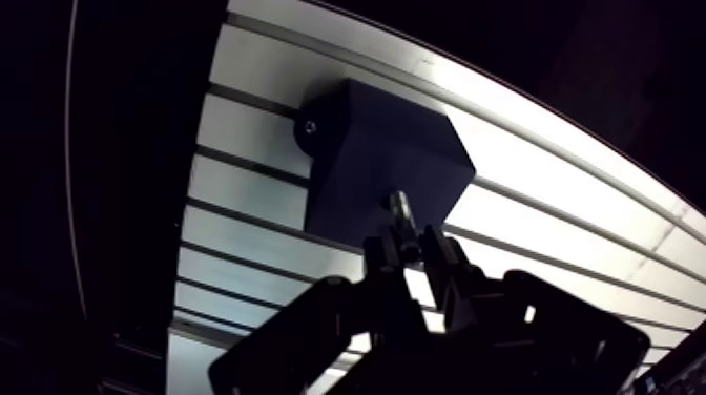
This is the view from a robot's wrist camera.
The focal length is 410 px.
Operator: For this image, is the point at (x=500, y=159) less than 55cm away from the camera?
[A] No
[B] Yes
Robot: B
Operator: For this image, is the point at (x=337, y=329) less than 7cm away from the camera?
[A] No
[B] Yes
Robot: A
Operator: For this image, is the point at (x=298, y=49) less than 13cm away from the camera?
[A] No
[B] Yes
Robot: A
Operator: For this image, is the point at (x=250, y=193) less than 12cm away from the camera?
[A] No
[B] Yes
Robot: A
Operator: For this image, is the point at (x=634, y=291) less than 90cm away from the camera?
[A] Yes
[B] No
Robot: A
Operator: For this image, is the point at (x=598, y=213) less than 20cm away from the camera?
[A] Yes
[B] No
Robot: B
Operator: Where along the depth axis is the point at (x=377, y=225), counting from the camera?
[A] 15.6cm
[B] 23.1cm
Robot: B
